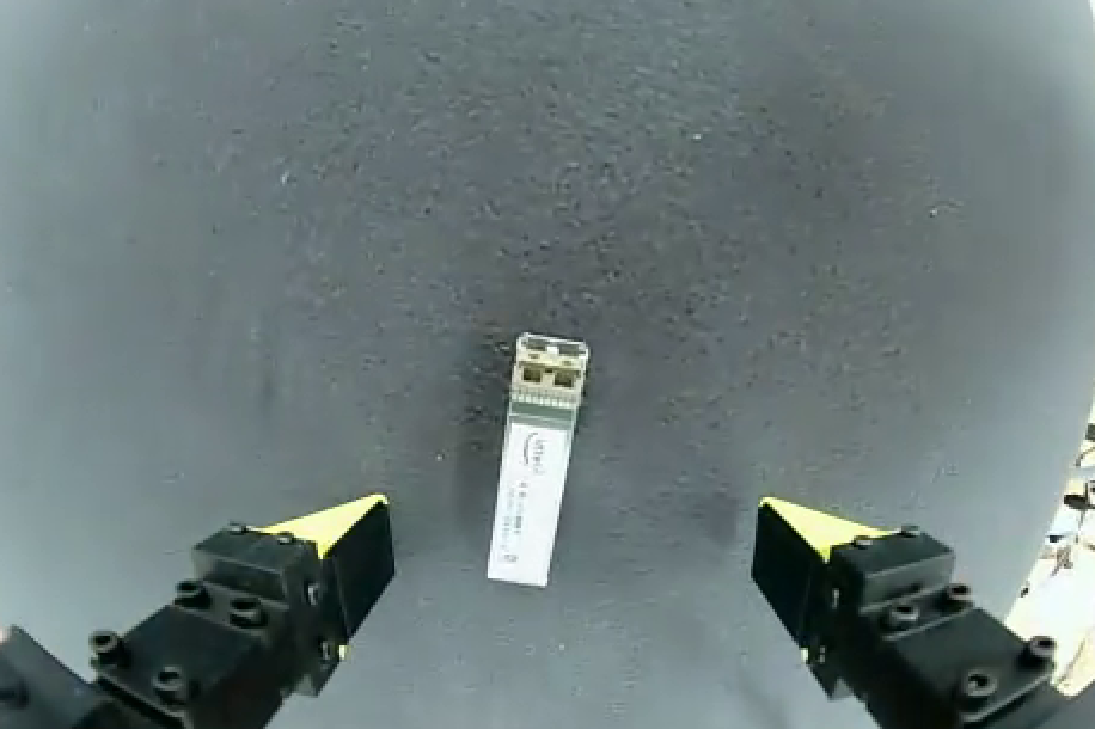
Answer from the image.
<question>What's the camera's distance to the dark table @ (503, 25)? Round it. Say it as you would aloud.</question>
<answer>ten centimetres</answer>
<question>How far does the camera sit from the optical module? Round it. Say it as you would aloud.</question>
<answer>ten centimetres</answer>
